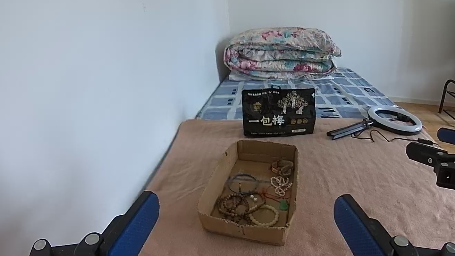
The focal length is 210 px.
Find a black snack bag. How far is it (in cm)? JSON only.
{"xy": [278, 113], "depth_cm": 65.4}
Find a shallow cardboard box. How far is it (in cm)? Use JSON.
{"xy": [209, 198], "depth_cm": 41.4}
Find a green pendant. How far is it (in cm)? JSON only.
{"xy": [284, 205], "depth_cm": 42.2}
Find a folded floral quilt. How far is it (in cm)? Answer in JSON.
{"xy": [280, 54], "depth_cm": 123.4}
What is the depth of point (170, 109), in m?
0.68
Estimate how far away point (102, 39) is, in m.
0.33
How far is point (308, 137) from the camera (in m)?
0.67
